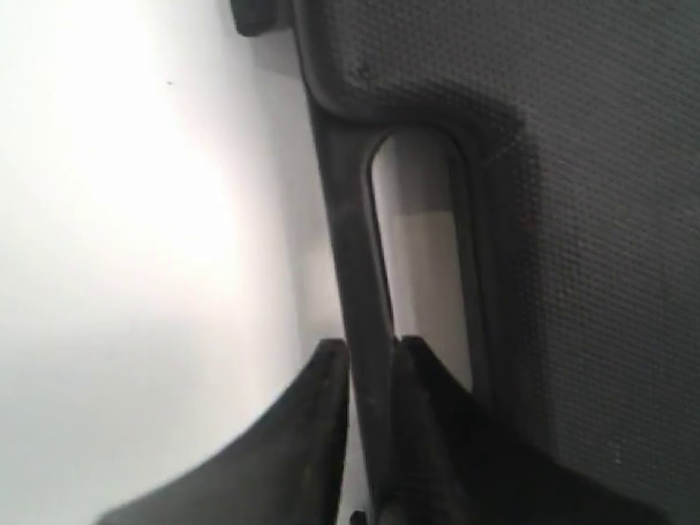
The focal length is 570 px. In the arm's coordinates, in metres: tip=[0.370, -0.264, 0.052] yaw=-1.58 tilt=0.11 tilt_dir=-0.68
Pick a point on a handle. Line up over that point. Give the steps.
Handle: at (352, 231)
Spot straight below the gripper: (365, 345)
Gap right in the image: about -0.003 m
Gap up in the image: about 0.030 m
Image right, in the arm's axes = (cos(yaw), sin(yaw)) = (cos(-1.58), sin(-1.58)) = (-0.009, -1.000)
Image up, in the arm's axes = (-sin(yaw), cos(yaw)) = (1.000, -0.009)
Move = gap right * image right + gap up * image up = -0.003 * (-0.009, -1.000) + 0.030 * (1.000, -0.009) = (0.030, 0.003) m
Target = tip + move = (0.370, -0.264) + (0.030, 0.003) = (0.400, -0.261) m
Length of the move = sqrt(0.030^2 + 0.003^2) = 0.030 m
Already lined up (within 0.02 m)? 0.030 >= 0.02, so no
